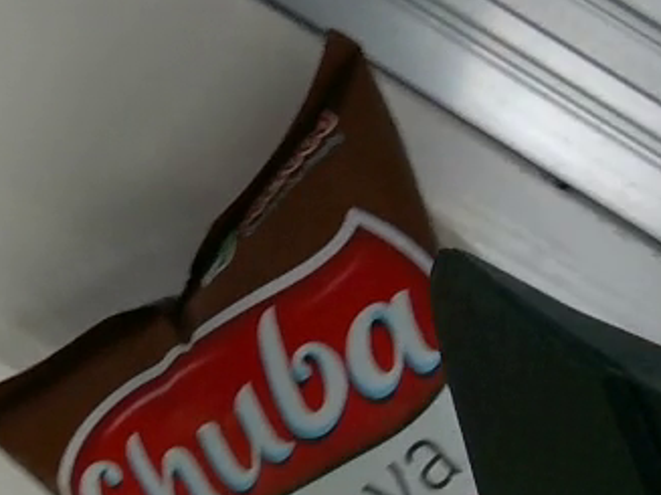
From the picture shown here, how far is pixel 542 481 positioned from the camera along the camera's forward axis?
0.362 ft

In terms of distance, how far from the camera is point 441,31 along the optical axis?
0.270 metres

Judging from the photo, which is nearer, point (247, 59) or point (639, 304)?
point (247, 59)

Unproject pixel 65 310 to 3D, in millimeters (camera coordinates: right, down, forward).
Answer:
(-98, 24, 287)

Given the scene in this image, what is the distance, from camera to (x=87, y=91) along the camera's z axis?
270mm

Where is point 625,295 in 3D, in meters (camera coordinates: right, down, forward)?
(0.099, 0.016, 0.290)

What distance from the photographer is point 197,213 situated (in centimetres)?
28.0

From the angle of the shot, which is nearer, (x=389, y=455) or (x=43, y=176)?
(x=389, y=455)

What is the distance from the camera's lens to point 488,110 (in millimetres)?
276

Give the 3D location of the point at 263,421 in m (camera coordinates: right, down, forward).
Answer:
(-0.018, 0.046, 0.215)

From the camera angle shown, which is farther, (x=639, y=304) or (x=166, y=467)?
(x=639, y=304)

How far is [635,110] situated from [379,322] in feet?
0.418

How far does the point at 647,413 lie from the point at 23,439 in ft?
0.668

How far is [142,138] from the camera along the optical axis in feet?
0.900

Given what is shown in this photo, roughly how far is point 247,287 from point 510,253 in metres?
0.109

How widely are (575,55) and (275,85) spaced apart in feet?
0.328

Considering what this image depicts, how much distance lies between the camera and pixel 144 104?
272mm

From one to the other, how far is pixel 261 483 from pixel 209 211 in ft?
0.332

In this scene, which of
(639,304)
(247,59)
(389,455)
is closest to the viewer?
(389,455)

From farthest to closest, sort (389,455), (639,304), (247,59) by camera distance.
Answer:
(639,304) → (247,59) → (389,455)

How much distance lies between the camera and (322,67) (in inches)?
8.93

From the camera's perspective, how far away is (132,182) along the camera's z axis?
27.8 centimetres

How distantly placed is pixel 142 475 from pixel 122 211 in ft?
0.318
